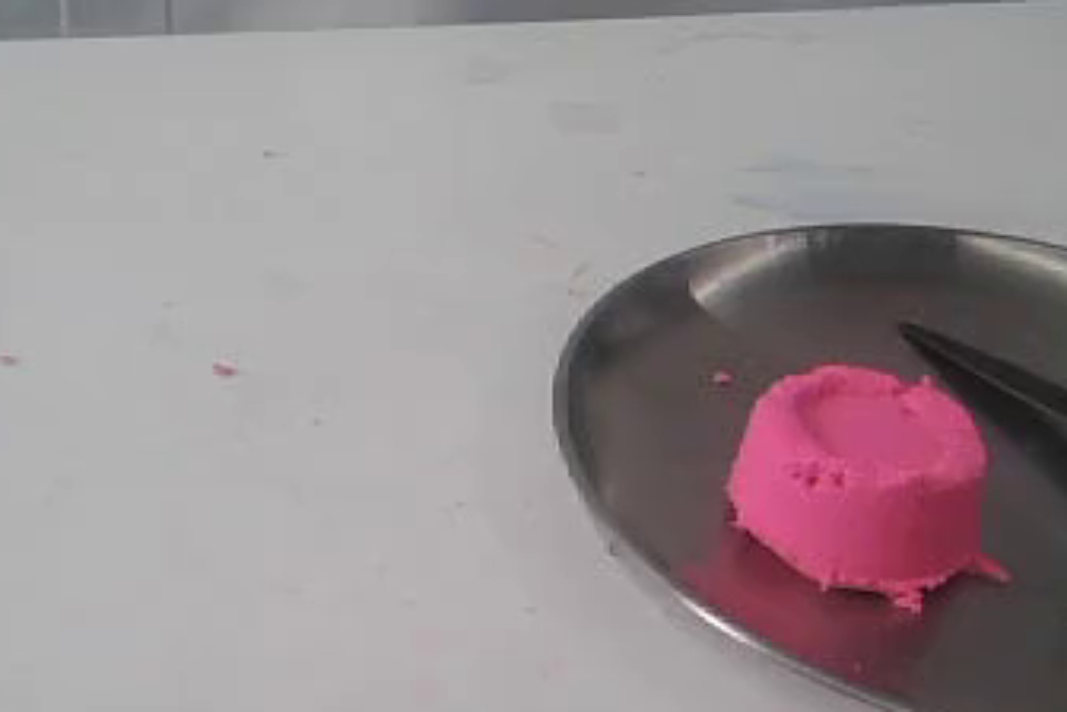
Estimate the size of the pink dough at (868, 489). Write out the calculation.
True size: about 6.4 cm
Edge pixels: (732, 513), (986, 470)
Size in the image = sqrt((986 - 732)^2 + (513 - 470)^2) = 258 px
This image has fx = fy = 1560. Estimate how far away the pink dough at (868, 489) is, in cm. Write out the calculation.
Depth = focal length * true size / size in the image = 1560 * 6.4 / 258 = 38.7 cm
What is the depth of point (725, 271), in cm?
50.3
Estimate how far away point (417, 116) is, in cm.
63.8
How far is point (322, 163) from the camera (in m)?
0.593
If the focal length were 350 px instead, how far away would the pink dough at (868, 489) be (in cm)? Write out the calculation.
Depth = focal length * true size / size in the image = 350 * 6.4 / 258 = 8.7 cm
